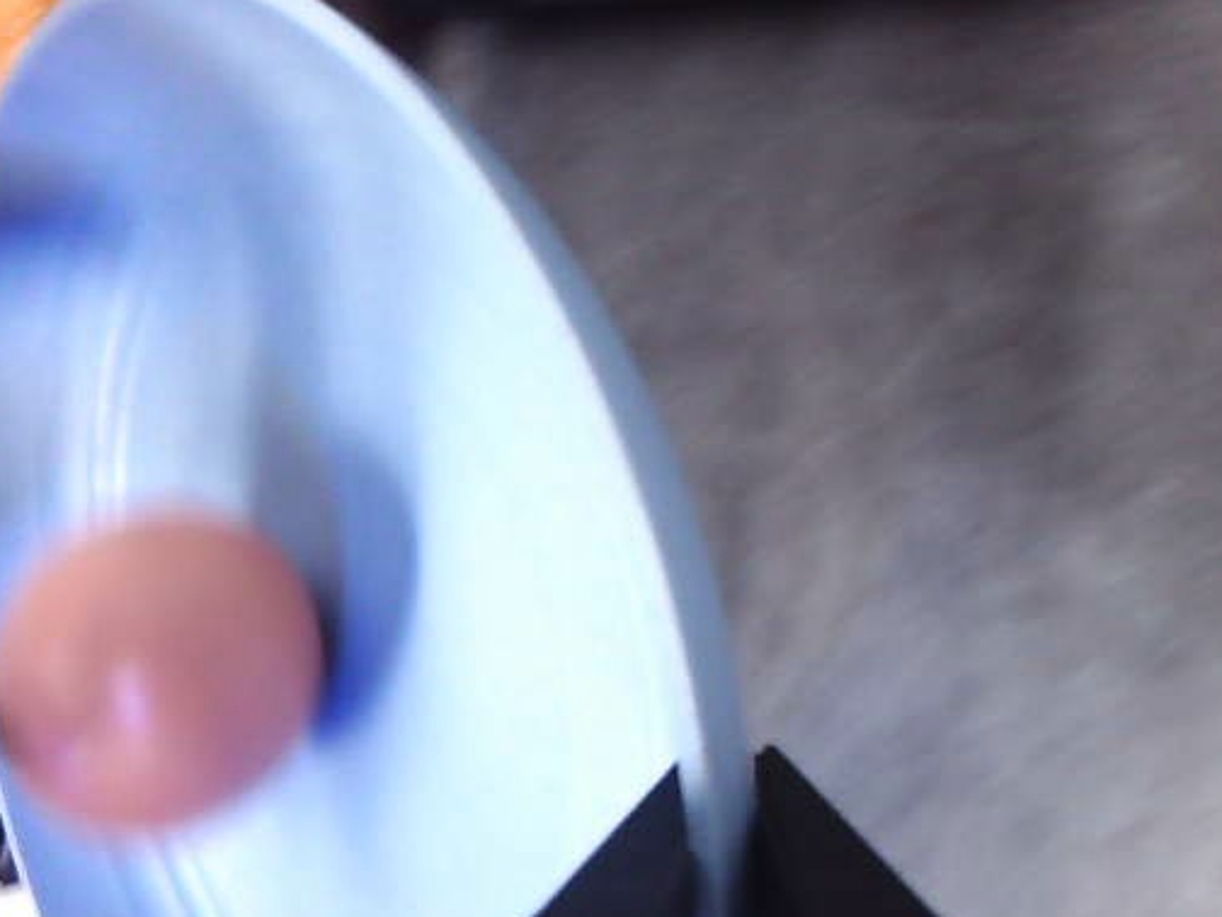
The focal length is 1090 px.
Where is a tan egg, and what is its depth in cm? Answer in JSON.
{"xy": [156, 661], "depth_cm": 16.6}
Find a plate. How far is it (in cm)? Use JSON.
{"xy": [258, 289], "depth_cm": 17.2}
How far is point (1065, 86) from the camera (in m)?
0.17
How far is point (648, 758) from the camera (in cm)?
12.8
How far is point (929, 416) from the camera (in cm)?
19.1
